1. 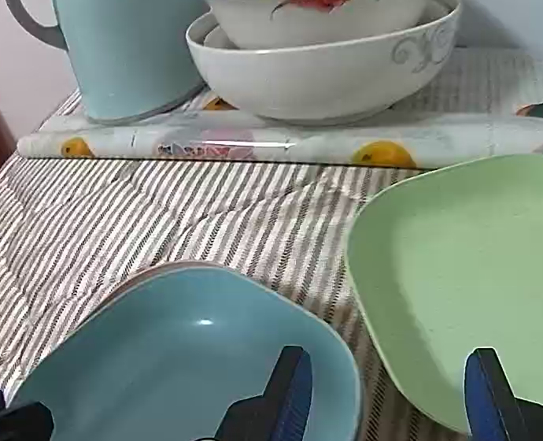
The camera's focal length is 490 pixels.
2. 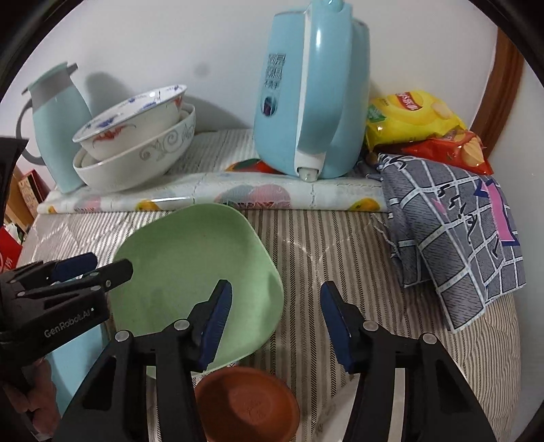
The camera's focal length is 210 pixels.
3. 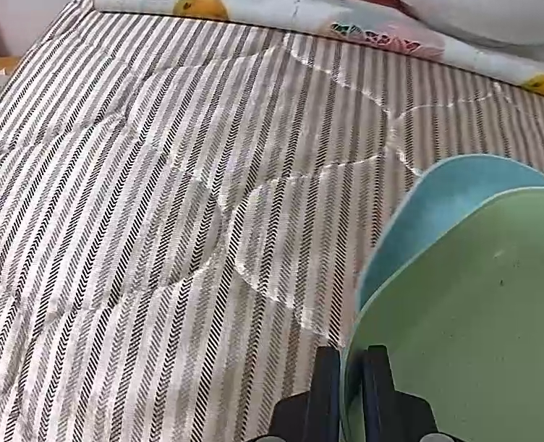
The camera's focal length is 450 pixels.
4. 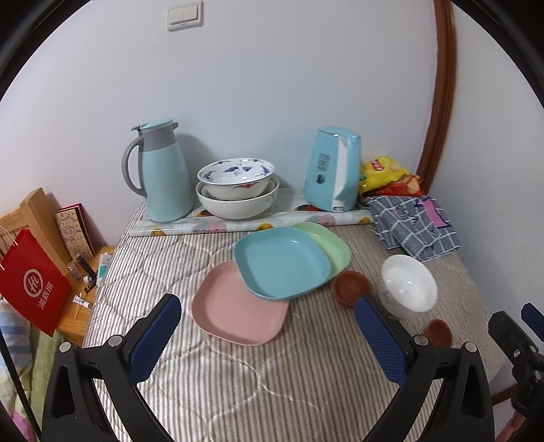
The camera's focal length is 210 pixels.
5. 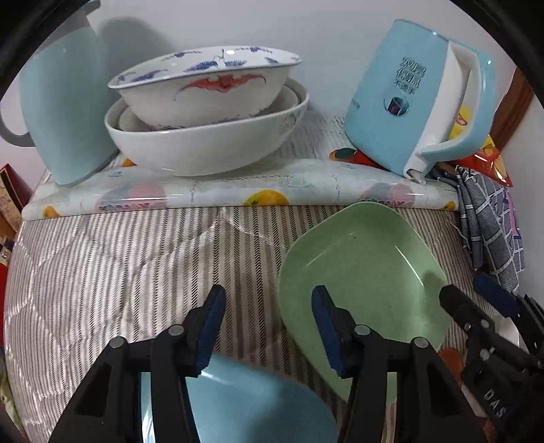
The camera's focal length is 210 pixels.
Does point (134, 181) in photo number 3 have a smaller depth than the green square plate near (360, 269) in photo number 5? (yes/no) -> No.
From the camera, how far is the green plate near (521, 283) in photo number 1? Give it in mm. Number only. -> 209
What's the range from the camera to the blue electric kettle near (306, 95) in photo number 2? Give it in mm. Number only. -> 124
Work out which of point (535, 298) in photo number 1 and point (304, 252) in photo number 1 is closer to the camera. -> point (535, 298) in photo number 1
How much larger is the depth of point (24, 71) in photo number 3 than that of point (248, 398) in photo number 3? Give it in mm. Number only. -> 93
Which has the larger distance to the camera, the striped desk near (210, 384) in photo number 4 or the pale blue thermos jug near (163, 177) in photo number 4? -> pale blue thermos jug
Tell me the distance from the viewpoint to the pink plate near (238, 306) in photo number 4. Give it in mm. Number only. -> 321
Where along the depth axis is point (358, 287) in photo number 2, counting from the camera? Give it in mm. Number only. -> 179
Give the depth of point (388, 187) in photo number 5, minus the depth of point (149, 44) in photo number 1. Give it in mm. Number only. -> -192
